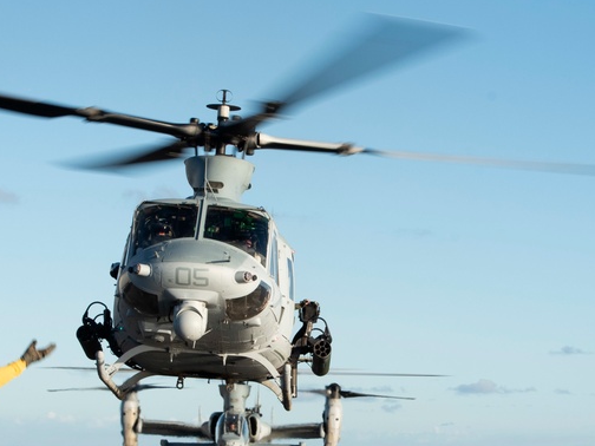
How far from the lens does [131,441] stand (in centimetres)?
3063

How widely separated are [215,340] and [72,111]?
5388 millimetres

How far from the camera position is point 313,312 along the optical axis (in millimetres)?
24586

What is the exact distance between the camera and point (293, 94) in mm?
18082

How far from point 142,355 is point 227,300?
2.70m

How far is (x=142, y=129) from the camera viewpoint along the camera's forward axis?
2074 cm

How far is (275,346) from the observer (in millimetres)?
22828

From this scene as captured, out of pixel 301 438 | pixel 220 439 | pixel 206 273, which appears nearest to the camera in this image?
pixel 206 273

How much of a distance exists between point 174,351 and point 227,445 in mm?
23854

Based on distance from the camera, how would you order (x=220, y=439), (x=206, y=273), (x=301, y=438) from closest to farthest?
(x=206, y=273) < (x=220, y=439) < (x=301, y=438)

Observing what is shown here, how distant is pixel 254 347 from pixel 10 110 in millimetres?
7362

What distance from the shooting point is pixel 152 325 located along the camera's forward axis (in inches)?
825

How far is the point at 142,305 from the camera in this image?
67.7ft

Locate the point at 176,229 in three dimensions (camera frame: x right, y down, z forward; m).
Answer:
(-2.10, 0.11, 21.44)

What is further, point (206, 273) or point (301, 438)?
point (301, 438)

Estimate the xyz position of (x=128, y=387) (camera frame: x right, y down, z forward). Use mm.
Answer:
(-3358, 3269, 24320)

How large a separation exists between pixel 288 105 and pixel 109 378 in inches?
280

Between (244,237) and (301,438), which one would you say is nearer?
(244,237)

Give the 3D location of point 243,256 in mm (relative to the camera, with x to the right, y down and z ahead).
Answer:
(-905, 566, 20833)

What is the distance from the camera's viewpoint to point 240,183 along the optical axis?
2316 centimetres

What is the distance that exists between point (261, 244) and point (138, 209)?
7.52 ft

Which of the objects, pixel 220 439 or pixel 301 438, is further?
pixel 301 438
